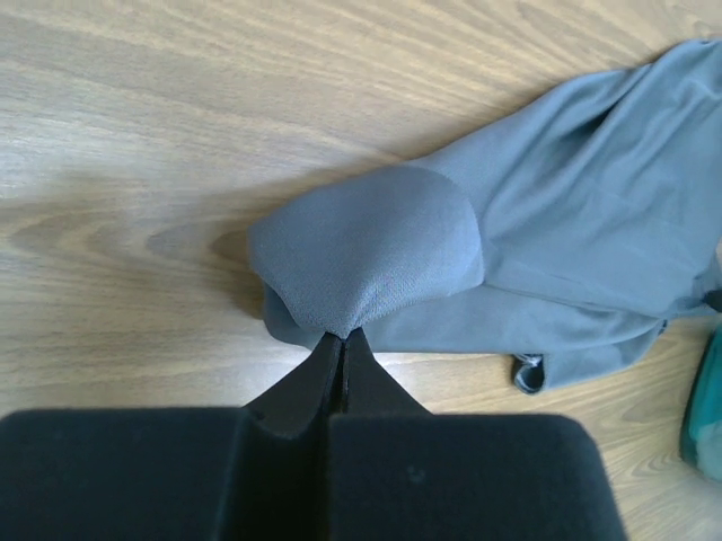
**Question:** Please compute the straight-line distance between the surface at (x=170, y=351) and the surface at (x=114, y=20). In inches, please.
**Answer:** ~5.3 inches

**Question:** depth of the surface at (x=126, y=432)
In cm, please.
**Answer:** ~3.2 centimeters

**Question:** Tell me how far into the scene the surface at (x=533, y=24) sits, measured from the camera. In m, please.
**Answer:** ~0.298 meters

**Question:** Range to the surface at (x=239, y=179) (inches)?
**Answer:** ~8.0 inches

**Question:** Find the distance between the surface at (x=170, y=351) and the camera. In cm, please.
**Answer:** ~19.5 centimeters

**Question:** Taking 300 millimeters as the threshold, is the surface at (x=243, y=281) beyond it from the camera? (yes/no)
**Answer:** No

